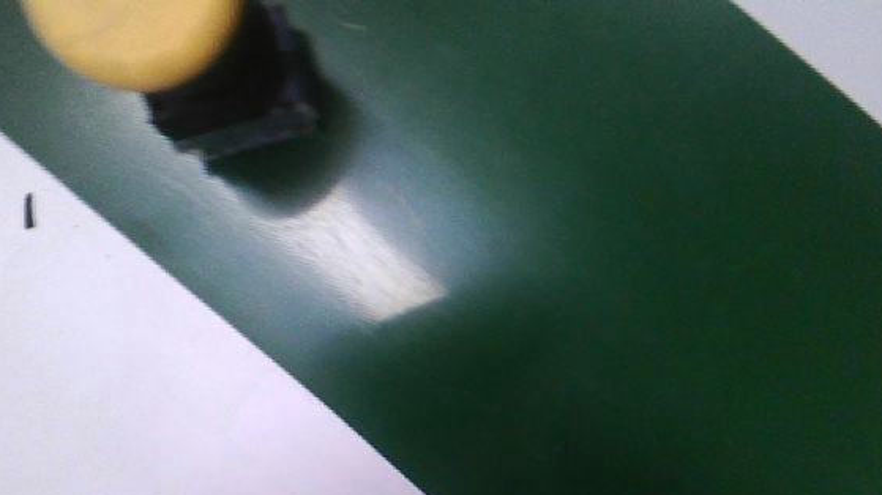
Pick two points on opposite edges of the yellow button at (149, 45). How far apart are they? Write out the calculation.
Physical size ≈ 2.9 cm
Endpoints: (46, 45), (226, 45)
Size in pixels = 226 - 46 = 180 px
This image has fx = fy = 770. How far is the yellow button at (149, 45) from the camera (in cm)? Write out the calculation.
Depth = focal length * physical size / size in pixels = 770 * 2.9 / 180 = 12.4 cm
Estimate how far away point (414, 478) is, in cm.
21.0
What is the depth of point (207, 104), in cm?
16.4
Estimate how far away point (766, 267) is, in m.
0.20
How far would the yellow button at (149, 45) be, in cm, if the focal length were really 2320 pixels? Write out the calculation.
Depth = focal length * physical size / size in pixels = 2320 * 2.9 / 180 = 37.4 cm
